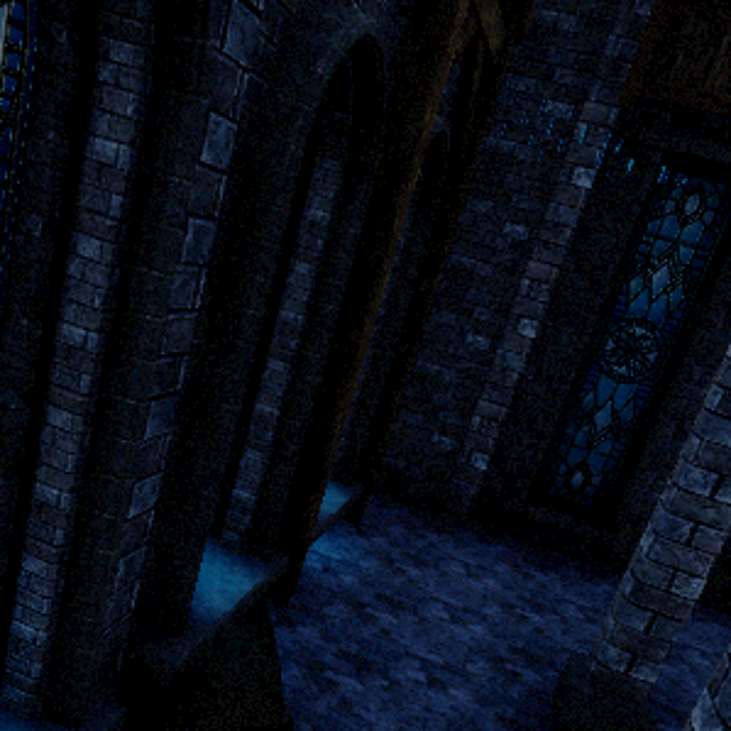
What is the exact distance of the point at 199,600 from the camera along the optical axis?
5.71 meters

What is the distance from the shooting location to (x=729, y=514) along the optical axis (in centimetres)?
621

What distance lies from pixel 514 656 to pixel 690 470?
279 cm

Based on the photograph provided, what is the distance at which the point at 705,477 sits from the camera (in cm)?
624

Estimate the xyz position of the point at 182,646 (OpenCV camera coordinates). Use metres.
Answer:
(-1.26, 1.95, 5.05)

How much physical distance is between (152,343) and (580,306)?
28.2 ft

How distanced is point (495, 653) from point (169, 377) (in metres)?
5.04

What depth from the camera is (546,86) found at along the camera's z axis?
36.1 ft

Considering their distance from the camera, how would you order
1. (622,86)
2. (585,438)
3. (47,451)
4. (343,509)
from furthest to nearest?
(585,438)
(622,86)
(343,509)
(47,451)

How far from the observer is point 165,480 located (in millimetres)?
4826

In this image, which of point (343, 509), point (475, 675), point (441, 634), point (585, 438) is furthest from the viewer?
point (585, 438)

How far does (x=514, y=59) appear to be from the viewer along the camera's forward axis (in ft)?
36.4

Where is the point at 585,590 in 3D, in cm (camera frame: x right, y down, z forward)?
(291, 305, 1034)

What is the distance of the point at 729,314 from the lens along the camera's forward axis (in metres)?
10.9

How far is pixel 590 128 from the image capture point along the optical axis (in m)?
10.9

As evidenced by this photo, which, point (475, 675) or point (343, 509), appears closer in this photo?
point (475, 675)

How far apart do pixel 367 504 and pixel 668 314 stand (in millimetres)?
4777

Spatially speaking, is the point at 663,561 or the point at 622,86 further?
the point at 622,86

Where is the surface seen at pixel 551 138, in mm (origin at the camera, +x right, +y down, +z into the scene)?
(2311, -2748, 11032)

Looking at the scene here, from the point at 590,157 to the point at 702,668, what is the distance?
6.42 meters

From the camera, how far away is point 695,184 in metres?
11.1

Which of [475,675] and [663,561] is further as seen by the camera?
[475,675]

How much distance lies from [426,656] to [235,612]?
2244mm
